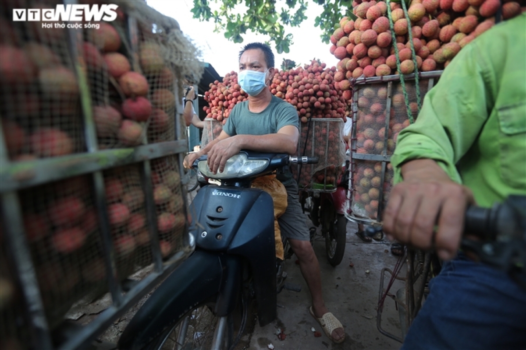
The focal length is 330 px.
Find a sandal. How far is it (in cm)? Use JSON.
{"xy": [328, 325], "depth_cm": 137.8}
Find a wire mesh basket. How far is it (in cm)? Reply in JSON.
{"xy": [378, 141], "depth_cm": 116.2}
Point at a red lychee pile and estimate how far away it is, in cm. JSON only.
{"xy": [289, 89], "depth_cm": 198.8}
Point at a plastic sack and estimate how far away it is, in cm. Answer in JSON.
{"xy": [278, 205], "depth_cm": 130.2}
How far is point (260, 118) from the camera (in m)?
1.47
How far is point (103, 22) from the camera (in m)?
0.58
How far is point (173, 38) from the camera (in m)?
0.68
